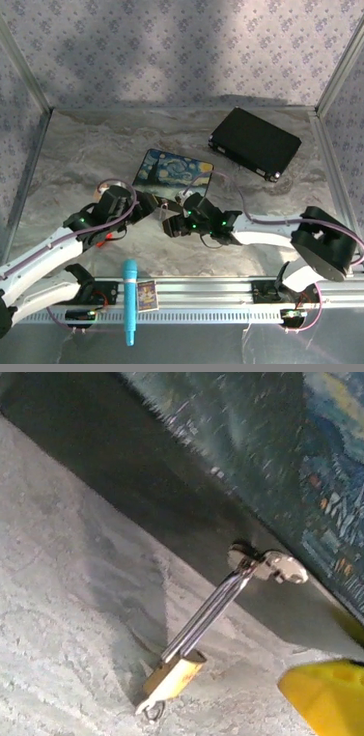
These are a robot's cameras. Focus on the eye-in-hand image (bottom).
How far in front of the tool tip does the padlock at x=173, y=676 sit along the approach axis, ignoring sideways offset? About 88 millimetres
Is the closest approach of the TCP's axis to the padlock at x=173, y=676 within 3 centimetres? Nope
